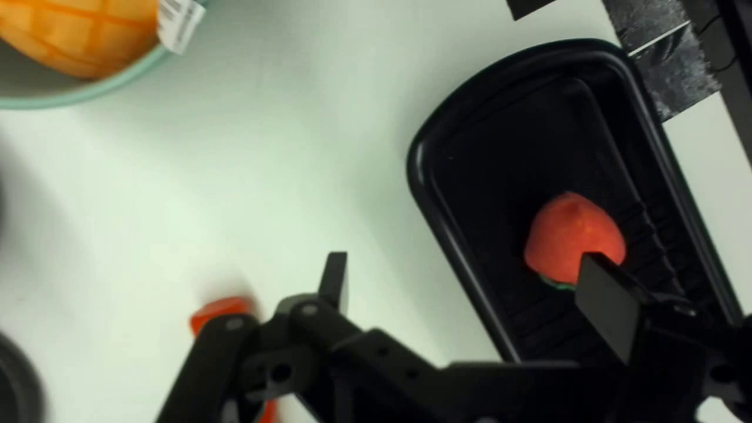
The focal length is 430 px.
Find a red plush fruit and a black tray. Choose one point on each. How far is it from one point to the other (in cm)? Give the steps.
Red plush fruit: pixel (573, 231), depth ≈ 25.1 cm
Black tray: pixel (544, 130), depth ≈ 27.3 cm
Offset in the image plane ≈ 6.4 cm
Depth offset = 27.3 - 25.1 = 2.2 cm
Distance = √(offset in the image plane² + depth offset²) = √(6.4² + 2.2²) = 6.8 cm
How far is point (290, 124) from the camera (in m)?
0.264
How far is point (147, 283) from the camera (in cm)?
26.5
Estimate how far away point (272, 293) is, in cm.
27.4
